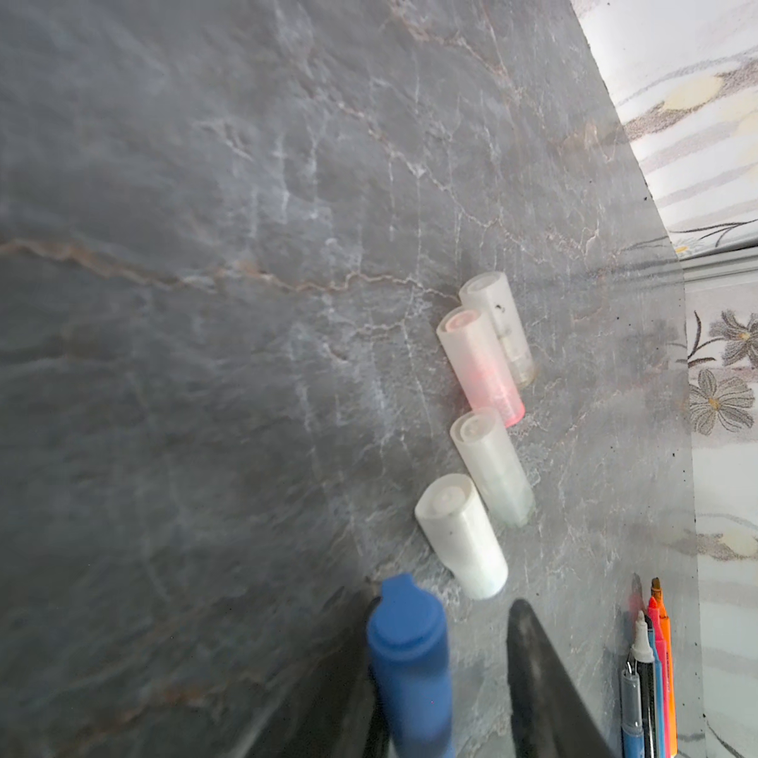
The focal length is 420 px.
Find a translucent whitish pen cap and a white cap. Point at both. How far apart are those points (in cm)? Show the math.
Translucent whitish pen cap: pixel (451, 514), depth ≈ 10.3 cm
White cap: pixel (463, 330), depth ≈ 11.7 cm
Offset in the image plane ≈ 4.3 cm
Depth offset = 11.7 − 10.3 = 1.4 cm
Distance = √(offset in the image plane² + depth offset²) = √(4.3² + 1.4²) = 4.5 cm
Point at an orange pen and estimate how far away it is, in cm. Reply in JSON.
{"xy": [657, 593], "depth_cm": 32.0}
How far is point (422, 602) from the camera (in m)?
0.076
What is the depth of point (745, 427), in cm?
66.2
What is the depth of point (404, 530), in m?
0.106
